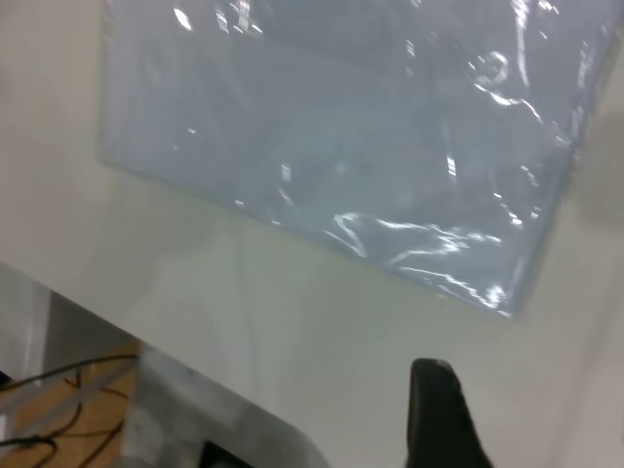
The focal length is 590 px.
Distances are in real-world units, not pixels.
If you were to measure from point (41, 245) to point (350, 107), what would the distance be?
313mm

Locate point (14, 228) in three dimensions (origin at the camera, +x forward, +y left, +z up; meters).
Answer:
(0.527, 0.258, 0.009)

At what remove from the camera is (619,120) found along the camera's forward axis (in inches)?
11.93

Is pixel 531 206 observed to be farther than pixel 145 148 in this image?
No

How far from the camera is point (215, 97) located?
39.9 cm

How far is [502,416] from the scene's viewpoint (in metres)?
0.381

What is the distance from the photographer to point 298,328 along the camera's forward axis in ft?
1.403

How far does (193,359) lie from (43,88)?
24.3 cm

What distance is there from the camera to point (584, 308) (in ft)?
1.113

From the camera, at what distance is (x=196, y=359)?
0.479 metres

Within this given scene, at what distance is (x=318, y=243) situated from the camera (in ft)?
1.310

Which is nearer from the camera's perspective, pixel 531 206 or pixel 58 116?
pixel 531 206

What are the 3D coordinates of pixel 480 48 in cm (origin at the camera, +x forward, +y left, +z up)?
(31.9, -9.2, 10.2)

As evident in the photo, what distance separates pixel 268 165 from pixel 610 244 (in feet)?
0.689

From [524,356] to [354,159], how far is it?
0.159 metres

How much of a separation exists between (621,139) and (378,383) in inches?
8.48

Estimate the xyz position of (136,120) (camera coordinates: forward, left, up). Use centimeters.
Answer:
(43.5, 12.4, 8.7)

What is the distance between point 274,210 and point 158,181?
0.326 ft

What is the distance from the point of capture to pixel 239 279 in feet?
1.436

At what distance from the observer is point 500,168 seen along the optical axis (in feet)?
1.097
